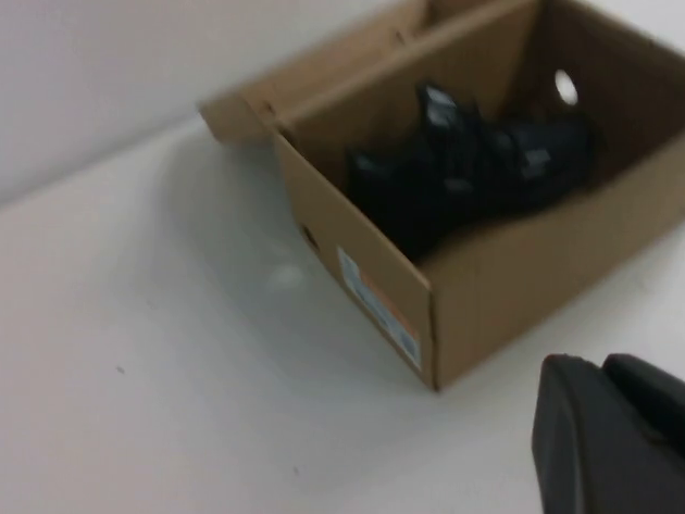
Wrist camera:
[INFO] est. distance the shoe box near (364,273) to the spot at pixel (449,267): 4.2 inches
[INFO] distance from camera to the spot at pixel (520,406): 19.9 inches
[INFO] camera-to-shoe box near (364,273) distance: 20.4 inches
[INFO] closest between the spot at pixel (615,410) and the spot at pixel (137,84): The spot at pixel (615,410)
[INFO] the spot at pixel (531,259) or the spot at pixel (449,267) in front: The spot at pixel (531,259)
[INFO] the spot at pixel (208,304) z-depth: 23.7 inches
